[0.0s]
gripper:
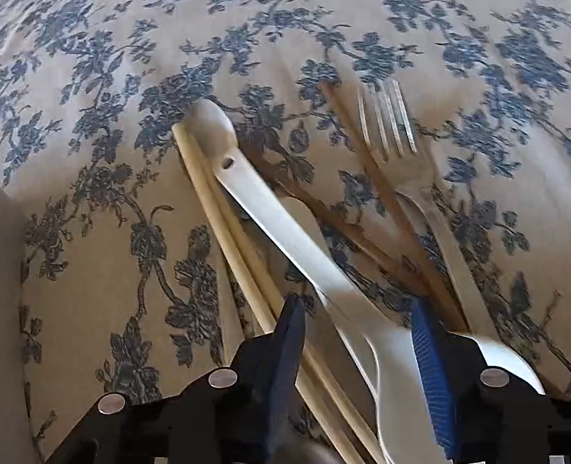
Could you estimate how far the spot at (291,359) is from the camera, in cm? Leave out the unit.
9.5
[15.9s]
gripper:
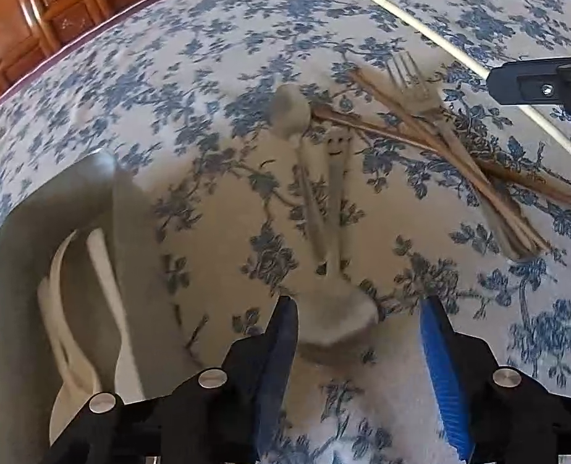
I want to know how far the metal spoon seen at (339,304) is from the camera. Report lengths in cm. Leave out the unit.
18.2
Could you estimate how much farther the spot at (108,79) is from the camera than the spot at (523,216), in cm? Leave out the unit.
24.7
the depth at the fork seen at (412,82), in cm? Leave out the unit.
25.8
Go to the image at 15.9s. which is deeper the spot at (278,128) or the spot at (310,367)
spot at (278,128)
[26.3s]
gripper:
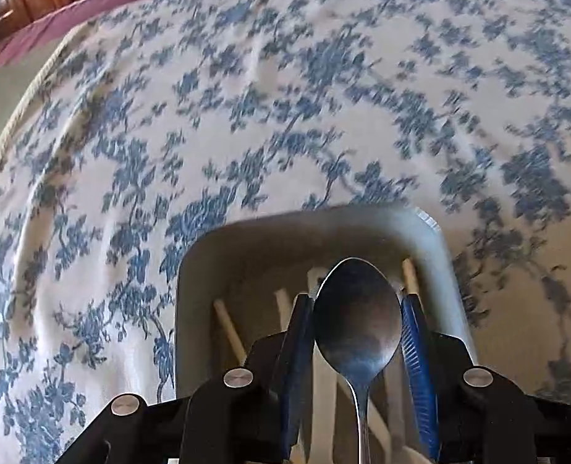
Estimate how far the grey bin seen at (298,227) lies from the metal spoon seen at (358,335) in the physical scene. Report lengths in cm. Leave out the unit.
7.3
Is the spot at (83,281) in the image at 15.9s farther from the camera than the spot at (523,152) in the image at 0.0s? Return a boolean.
true
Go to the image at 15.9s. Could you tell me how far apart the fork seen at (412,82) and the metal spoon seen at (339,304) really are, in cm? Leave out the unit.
18.0
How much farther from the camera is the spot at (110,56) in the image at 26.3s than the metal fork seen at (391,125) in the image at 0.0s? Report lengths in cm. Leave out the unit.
24.3
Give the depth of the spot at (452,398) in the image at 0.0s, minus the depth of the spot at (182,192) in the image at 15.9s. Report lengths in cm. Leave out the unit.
-19.4
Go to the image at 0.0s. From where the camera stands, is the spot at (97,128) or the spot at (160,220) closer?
spot at (160,220)
